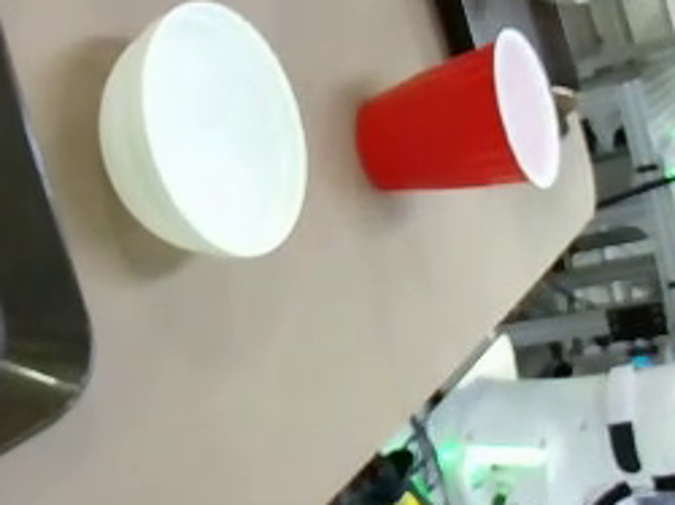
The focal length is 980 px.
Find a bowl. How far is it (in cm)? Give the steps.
Pixel: (206, 160)
Edge pixels: (203, 4), (203, 252)
Apparent size = 252 - 4 = 248 px
Physical size ≈ 11.0 cm
Depth = focal length * physical size / apparent size = 980 * 11.0 / 248 = 43.5 cm
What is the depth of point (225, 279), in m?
0.486
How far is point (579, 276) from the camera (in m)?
2.426
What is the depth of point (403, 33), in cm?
69.6
